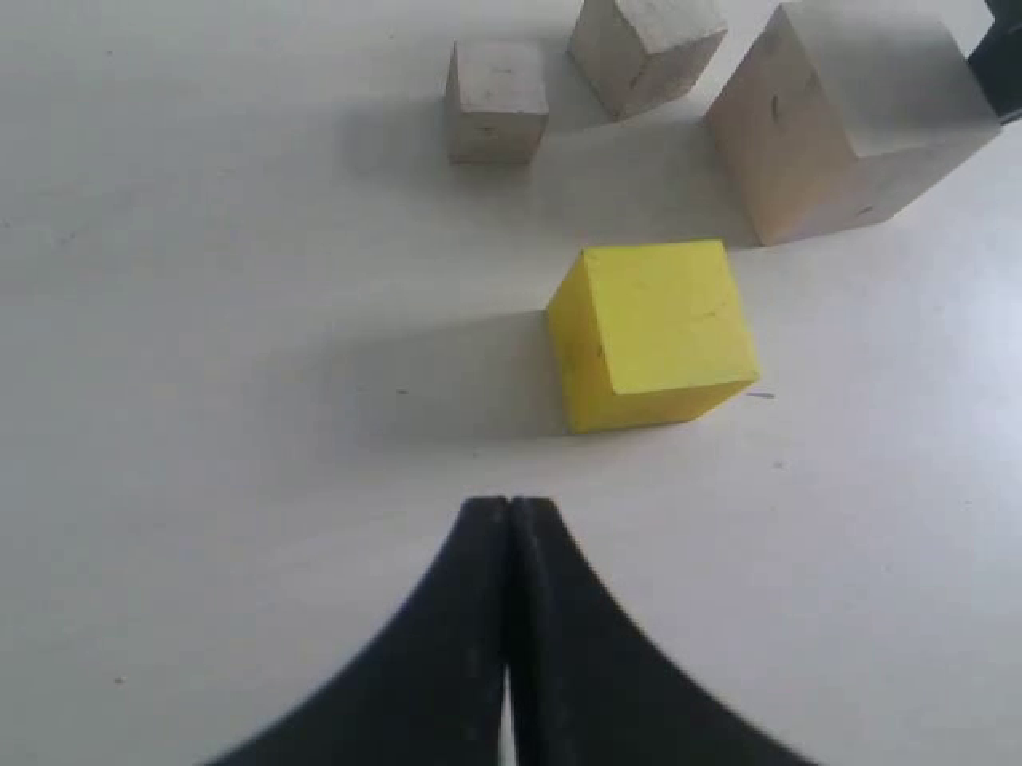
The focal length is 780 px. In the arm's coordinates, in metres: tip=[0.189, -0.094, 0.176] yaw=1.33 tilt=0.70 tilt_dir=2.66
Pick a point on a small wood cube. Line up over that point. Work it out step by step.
Small wood cube: at (642, 45)
Where the gripper would land: (412, 585)
Error right in the image ≈ 0.094 m
Error up in the image ≈ 0.235 m
Image right, in the arm's axes = (cos(yaw), sin(yaw)) = (cos(1.33), sin(1.33)) = (0.238, 0.971)
Image up, in the arm's axes = (-sin(yaw), cos(yaw)) = (-0.971, 0.238)
Move = error right × image right + error up × image up = 0.094 × (0.238, 0.971) + 0.235 × (-0.971, 0.238) = (-0.206, 0.147) m
Target = tip + move = (0.189, -0.094) + (-0.206, 0.147) = (-0.017, 0.053) m
Distance to move = √((-0.206)² + 0.147²) = 0.253 m
Lined up before the move (within 0.02 m)? 0.253 ≥ 0.02, so no
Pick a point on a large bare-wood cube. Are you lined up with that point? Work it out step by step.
Large bare-wood cube: at (839, 120)
Where the gripper would land: (412, 585)
Error right in the image ≈ 0.161 m
Error up in the image ≈ 0.182 m
Image right, in the arm's axes = (cos(yaw), sin(yaw)) = (cos(1.33), sin(1.33)) = (0.238, 0.971)
Image up, in the arm's axes = (-sin(yaw), cos(yaw)) = (-0.971, 0.238)
Move = error right × image right + error up × image up = 0.161 × (0.238, 0.971) + 0.182 × (-0.971, 0.238) = (-0.138, 0.200) m
Target = tip + move = (0.189, -0.094) + (-0.138, 0.200) = (0.051, 0.106) m
Distance to move = √((-0.138)² + 0.200²) = 0.243 m
Lined up (within 0.02 m)? 0.243 ≥ 0.02, so no
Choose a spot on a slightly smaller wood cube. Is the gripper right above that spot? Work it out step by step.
Slightly smaller wood cube: at (497, 99)
Where the gripper would land: (412, 585)
Error right in the image ≈ 0.027 m
Error up in the image ≈ 0.203 m
Image right, in the arm's axes = (cos(yaw), sin(yaw)) = (cos(1.33), sin(1.33)) = (0.238, 0.971)
Image up, in the arm's axes = (-sin(yaw), cos(yaw)) = (-0.971, 0.238)
Move = error right × image right + error up × image up = 0.027 × (0.238, 0.971) + 0.203 × (-0.971, 0.238) = (-0.191, 0.075) m
Target = tip + move = (0.189, -0.094) + (-0.191, 0.075) = (-0.002, -0.019) m
Distance to move = √((-0.191)² + 0.075²) = 0.205 m
Lined up (within 0.02 m)? 0.205 ≥ 0.02, so no
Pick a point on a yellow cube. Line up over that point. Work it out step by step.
Yellow cube: at (655, 334)
Where the gripper would land: (412, 585)
Error right in the image ≈ 0.082 m
Error up in the image ≈ 0.088 m
Image right, in the arm's axes = (cos(yaw), sin(yaw)) = (cos(1.33), sin(1.33)) = (0.238, 0.971)
Image up, in the arm's axes = (-sin(yaw), cos(yaw)) = (-0.971, 0.238)
Move = error right × image right + error up × image up = 0.082 × (0.238, 0.971) + 0.088 × (-0.971, 0.238) = (-0.066, 0.101) m
Target = tip + move = (0.189, -0.094) + (-0.066, 0.101) = (0.123, 0.007) m
Distance to move = √((-0.066)² + 0.101²) = 0.121 m
Lined up before the move (within 0.02 m)? 0.121 ≥ 0.02, so no
